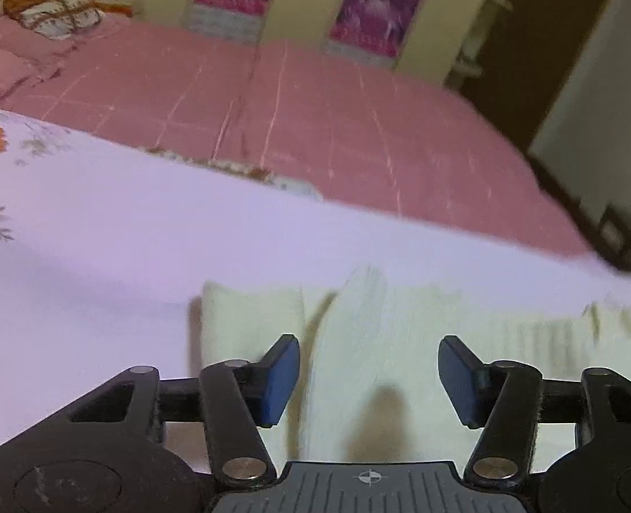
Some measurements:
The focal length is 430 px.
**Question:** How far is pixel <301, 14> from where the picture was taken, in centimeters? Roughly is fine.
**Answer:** Pixel <301, 14> sits about 189 cm away.

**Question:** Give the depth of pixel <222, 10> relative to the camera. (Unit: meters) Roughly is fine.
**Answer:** Close to 1.81 m.

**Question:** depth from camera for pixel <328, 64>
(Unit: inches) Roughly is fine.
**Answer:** That's 57 in.

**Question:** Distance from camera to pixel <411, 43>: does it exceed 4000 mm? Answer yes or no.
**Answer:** No.

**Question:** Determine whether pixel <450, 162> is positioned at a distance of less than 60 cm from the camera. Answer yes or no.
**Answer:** No.

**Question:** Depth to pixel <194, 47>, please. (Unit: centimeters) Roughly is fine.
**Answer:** 135 cm.

